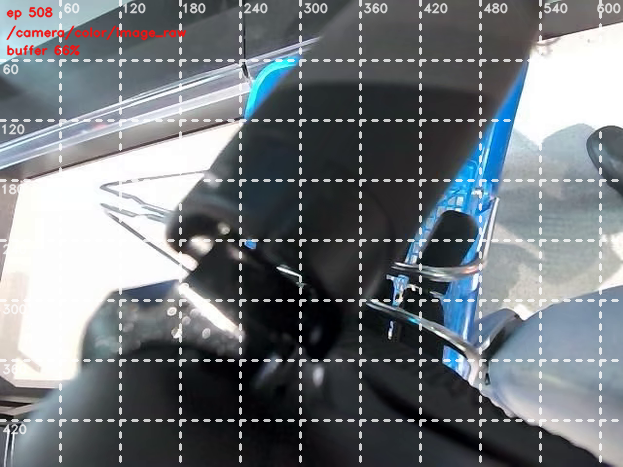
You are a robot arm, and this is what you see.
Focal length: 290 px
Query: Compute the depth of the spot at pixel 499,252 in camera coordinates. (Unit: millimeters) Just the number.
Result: 423
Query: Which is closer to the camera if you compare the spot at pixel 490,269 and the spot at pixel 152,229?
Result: spot at pixel 490,269
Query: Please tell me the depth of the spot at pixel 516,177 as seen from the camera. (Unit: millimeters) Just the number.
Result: 436
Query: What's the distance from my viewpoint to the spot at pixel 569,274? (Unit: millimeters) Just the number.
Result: 393
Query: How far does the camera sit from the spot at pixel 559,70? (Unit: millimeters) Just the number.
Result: 449
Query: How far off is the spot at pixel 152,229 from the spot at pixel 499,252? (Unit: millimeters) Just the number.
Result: 635
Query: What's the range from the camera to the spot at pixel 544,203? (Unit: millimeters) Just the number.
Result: 418
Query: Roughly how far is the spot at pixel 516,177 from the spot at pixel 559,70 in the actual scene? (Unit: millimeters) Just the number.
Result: 186
